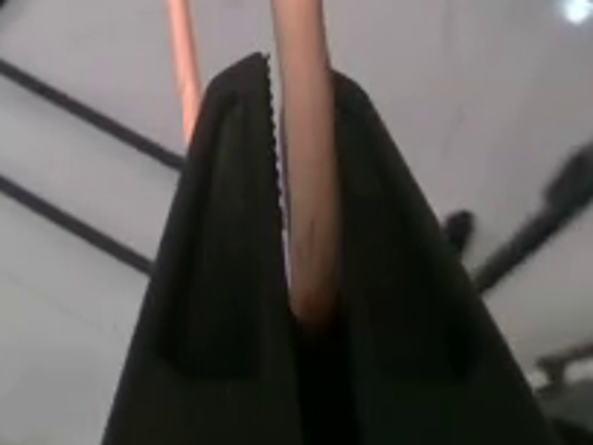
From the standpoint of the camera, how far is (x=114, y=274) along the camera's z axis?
1.16 m

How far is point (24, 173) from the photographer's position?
3.888ft

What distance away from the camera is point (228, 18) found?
1.32 meters

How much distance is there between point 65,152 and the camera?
1206mm

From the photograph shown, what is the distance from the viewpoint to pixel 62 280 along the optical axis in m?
1.14

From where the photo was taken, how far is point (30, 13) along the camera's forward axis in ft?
4.18
